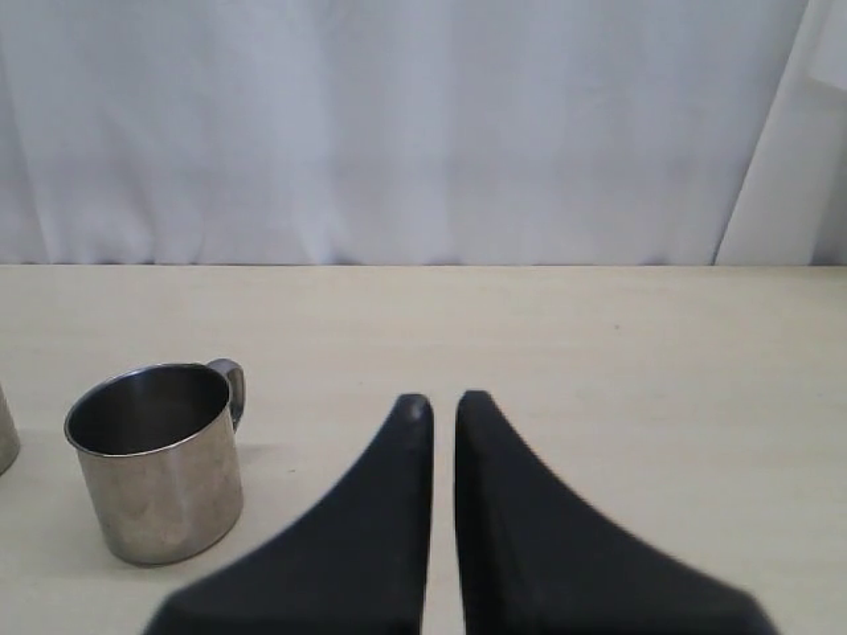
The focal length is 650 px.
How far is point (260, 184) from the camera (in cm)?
68.0
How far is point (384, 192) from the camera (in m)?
0.686
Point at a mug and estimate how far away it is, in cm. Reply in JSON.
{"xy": [151, 433], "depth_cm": 40.2}
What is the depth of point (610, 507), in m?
0.402
